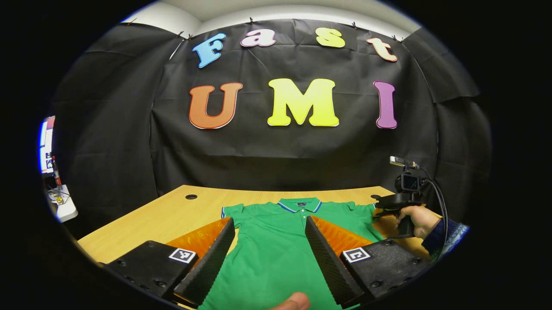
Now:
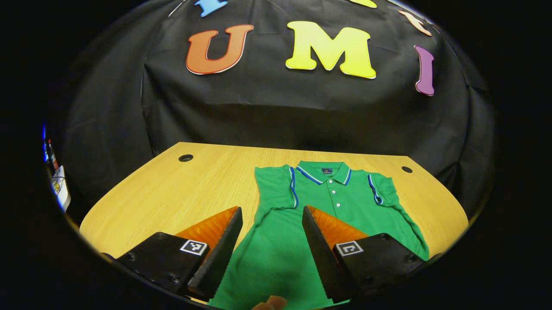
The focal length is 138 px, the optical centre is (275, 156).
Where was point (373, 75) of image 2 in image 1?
[336, 123]
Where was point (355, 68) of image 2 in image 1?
[321, 119]
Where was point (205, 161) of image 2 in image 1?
[206, 200]
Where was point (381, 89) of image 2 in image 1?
[343, 134]
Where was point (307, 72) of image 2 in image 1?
[284, 127]
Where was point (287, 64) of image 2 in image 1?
[268, 122]
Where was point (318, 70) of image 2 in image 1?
[292, 125]
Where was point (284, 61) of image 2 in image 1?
[266, 119]
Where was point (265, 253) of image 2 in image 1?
[251, 256]
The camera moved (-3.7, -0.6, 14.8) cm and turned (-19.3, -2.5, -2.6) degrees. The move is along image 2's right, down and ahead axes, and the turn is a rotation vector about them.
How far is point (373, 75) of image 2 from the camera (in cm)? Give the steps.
In image 1: (336, 123)
Lens distortion: too large to triangulate
Depth by eye ≈ 31.7 cm
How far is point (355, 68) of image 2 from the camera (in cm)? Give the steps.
In image 1: (321, 119)
Lens distortion: too large to triangulate
Depth by eye ≈ 32.8 cm
